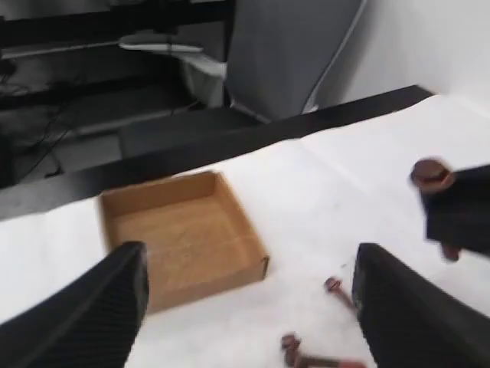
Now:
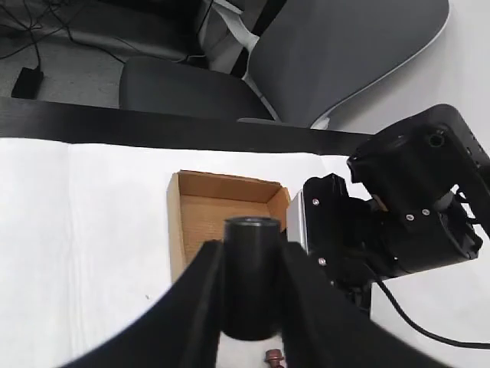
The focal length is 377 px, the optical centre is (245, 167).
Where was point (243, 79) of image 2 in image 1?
[231, 106]
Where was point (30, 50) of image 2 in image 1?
[48, 158]
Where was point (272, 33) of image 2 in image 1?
[236, 53]
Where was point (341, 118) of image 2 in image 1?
[332, 101]
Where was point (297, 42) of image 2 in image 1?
[261, 50]
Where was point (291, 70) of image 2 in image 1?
[265, 77]
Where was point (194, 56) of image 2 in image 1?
[189, 106]
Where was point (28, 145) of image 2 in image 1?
[6, 226]
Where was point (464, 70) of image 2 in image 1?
[420, 3]
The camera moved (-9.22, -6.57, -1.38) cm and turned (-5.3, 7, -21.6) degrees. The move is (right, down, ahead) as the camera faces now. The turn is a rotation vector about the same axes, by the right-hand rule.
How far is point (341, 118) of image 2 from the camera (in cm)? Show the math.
Match in image 1: (332, 101)
Lens distortion: small
With the camera's turn undone = (332, 101) rotated by (5.3, -7, 21.6) degrees = (311, 95)
Parallax in x = 311 − 341 = -30 px
Pixels from centre = 311 − 245 = 66 px
Depth = (focal length × move right − pixels from centre × move ahead) / parallax = (377 × (-9.22) − 66 × (-1.38)) / (-30) = (-3475.94 − (-91.08)) / (-30) = -3384.86 / (-30) = 112.8 cm
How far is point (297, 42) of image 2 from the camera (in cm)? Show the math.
Match in image 1: (261, 50)
Lens distortion: small
With the camera's turn undone = (261, 50) rotated by (5.3, -7, 21.6) degrees = (266, 18)
Parallax in x = 266 − 297 = -31 px
Pixels from centre = 266 − 245 = 21 px
Depth = (focal length × move right − pixels from centre × move ahead) / parallax = (377 × (-9.22) − 21 × (-1.38)) / (-31) = (-3475.94 − (-28.98)) / (-31) = -3446.96 / (-31) = 111.2 cm
